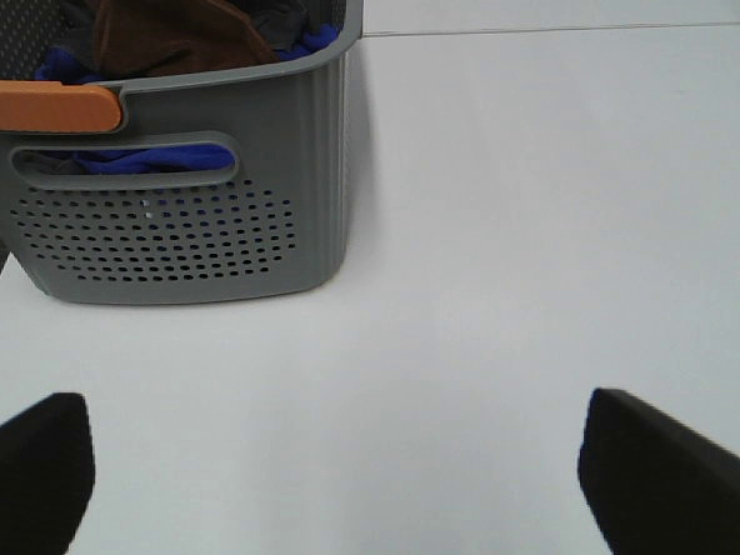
Operator: Starting from the middle of the photo, should the arm slide right or left to avoid the orange handle located at column 29, row 104?
Robot: right
Operator: Which image half, left or right, should the arm drop a lid in so it shares a side with the part of the grey perforated basket located at column 178, row 226?
Robot: left
Operator: If this photo were mirrored horizontally, on which side of the orange handle located at column 29, row 104 would the gripper appear, left or right?
Robot: left
Operator: Reading the photo left to right like a line of English text, do you come to the dark brown towel located at column 170, row 35 after or before the photo's centre?
Robot: before
